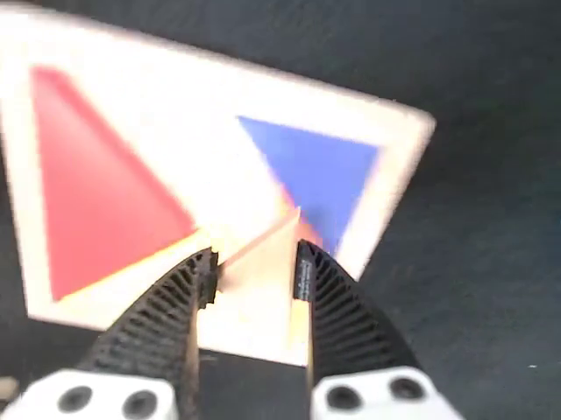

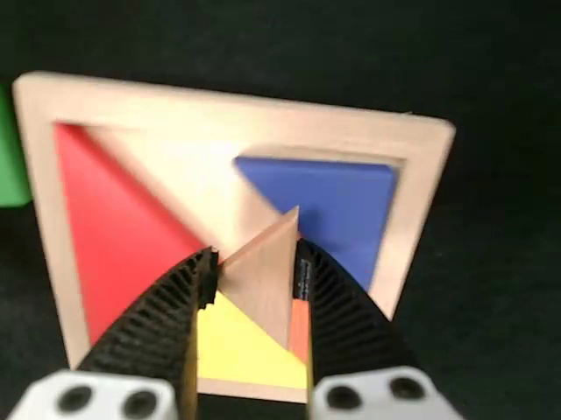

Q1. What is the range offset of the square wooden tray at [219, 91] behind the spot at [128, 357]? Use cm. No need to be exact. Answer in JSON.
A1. {"result_cm": 3}

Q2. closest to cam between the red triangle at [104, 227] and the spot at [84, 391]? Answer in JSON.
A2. {"result": "spot at [84, 391]"}

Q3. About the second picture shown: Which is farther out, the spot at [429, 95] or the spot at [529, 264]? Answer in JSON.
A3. {"result": "spot at [529, 264]"}

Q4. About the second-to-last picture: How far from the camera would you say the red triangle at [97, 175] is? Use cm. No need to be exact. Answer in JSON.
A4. {"result_cm": 13}

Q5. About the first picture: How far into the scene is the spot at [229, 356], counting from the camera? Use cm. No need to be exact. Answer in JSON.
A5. {"result_cm": 19}

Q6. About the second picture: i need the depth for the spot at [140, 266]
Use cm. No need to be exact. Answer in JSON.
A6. {"result_cm": 14}

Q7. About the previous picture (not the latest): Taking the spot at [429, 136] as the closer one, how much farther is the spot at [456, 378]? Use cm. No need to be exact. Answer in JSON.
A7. {"result_cm": 7}

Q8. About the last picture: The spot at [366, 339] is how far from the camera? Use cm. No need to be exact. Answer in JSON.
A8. {"result_cm": 9}

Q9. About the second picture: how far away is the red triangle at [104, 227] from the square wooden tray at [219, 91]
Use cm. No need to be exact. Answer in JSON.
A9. {"result_cm": 6}

